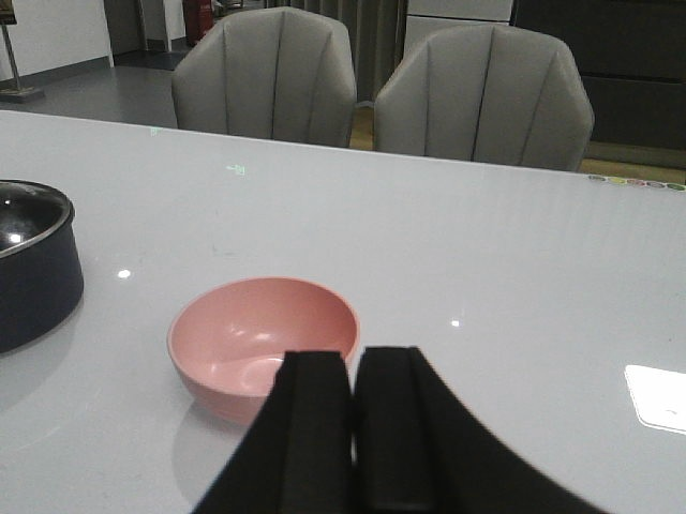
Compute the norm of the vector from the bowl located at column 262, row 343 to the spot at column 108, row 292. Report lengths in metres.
Just about 0.178 metres.
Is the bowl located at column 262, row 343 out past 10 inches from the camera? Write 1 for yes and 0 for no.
1
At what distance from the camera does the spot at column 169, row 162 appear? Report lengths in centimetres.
About 81.4 centimetres.
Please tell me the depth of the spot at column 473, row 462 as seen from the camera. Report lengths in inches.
I'd say 2.9 inches.
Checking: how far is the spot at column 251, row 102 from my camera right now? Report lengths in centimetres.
The camera is 138.6 centimetres from the spot at column 251, row 102.
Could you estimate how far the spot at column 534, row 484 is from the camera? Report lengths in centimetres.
Close to 7.0 centimetres.
